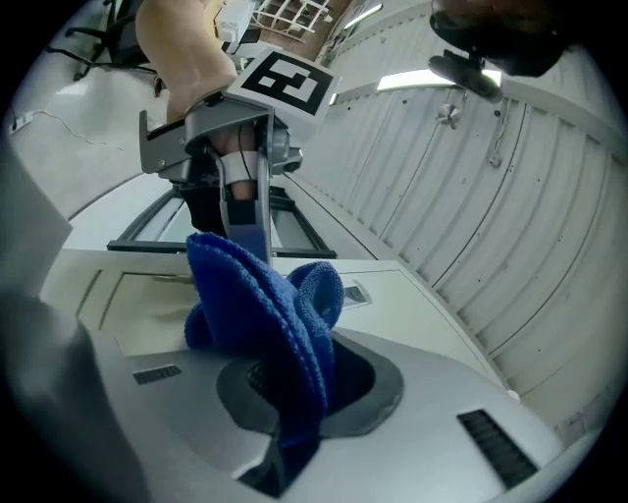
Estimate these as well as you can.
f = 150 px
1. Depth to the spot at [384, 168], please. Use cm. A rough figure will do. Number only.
147
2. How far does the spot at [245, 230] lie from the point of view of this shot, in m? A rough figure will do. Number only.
0.10
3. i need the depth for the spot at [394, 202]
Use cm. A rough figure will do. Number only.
139
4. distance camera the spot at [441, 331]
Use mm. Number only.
172
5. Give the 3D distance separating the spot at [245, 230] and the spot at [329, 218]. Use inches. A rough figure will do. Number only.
76
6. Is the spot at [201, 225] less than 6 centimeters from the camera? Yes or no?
No
